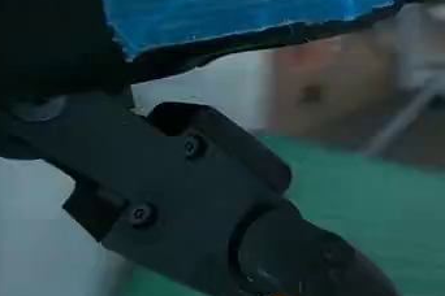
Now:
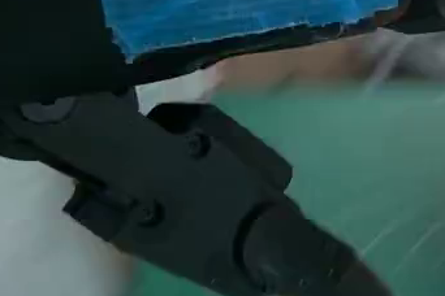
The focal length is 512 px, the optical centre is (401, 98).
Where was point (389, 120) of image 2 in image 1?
[403, 206]
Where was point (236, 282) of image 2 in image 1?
on the gripper
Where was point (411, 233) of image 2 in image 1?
out of view
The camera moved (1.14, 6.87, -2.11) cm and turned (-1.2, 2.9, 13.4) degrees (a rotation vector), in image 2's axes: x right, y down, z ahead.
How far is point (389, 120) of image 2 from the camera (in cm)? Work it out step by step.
Match in image 1: (403, 206)
Lens distortion: small
Without the rotation = (403, 206) rotated by (1.2, -2.9, -13.4) degrees = (401, 195)
Disparity in y = 195 − 120 = 75 px
Pixels from centre = 195 − 98 = 97 px
Depth = (focal length × move down − pixels from centre × move ahead) / disparity = (512 × 6.87 − 97 × (-2.11)) / 75 = (3517.44 − (-204.67)) / 75 = 3722.11 / 75 = 49.6 cm
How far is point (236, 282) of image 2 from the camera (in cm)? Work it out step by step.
Match in image 1: it moves with the camera, so can't triangulate
Depth by eye ≈ 8.5 cm
